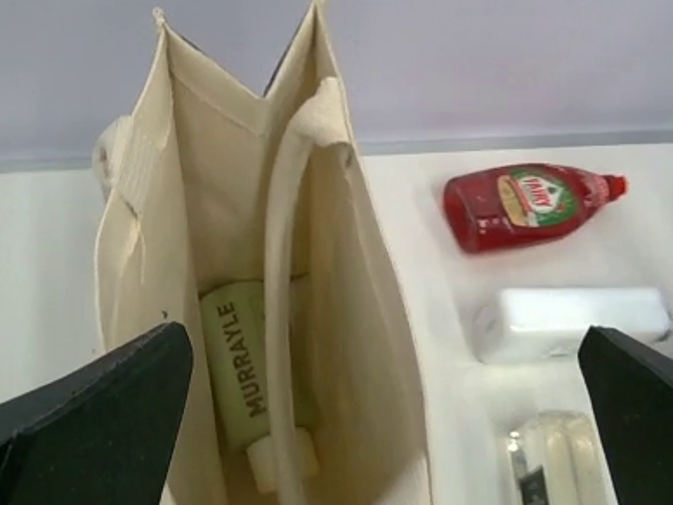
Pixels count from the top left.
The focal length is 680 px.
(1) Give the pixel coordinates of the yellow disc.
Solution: can't see any yellow disc
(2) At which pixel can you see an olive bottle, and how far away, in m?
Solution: (245, 377), 0.49 m
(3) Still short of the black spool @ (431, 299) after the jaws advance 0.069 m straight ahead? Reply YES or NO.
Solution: not found
